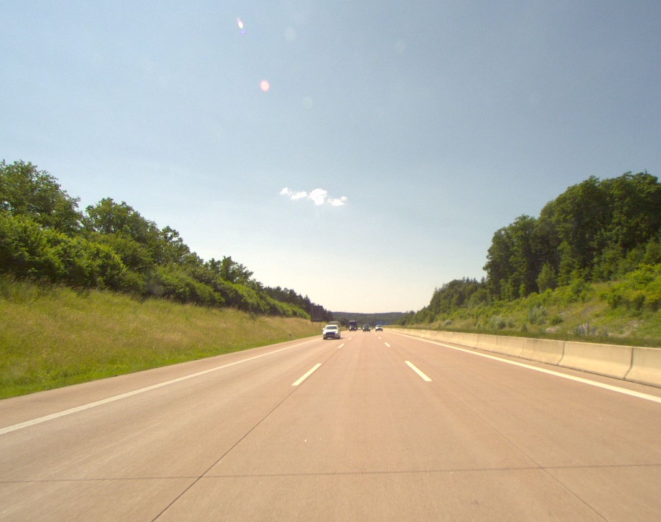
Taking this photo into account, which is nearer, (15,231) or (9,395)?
(9,395)

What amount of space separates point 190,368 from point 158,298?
27148 mm

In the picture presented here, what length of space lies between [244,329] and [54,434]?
38214mm

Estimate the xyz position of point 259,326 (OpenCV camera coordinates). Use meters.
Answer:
(-9.59, 9.38, 58.14)

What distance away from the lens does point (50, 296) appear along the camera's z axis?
25.3 metres

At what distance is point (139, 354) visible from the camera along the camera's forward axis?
22264 millimetres

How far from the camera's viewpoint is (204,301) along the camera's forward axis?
166 ft

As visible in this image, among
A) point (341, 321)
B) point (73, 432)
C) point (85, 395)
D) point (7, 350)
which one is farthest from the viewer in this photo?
point (341, 321)

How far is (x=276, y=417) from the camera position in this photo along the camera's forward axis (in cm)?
743

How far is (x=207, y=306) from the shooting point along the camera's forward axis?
166 feet

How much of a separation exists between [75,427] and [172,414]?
157 centimetres

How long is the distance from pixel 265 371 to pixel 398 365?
16.5 ft

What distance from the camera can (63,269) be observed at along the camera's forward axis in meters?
29.2

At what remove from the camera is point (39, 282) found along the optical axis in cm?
2813

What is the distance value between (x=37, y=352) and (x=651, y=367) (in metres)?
20.0

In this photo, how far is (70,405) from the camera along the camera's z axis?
9777mm

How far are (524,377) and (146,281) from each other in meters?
36.9

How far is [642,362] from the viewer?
347 inches

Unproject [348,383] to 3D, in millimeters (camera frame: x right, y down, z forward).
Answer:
(545, 3490, 11454)

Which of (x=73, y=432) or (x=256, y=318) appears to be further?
(x=256, y=318)

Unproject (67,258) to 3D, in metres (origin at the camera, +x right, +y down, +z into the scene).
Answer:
(-17.81, 0.14, 30.45)

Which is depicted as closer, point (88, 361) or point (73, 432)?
point (73, 432)

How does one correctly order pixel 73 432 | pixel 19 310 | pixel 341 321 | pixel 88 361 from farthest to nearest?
pixel 341 321, pixel 19 310, pixel 88 361, pixel 73 432
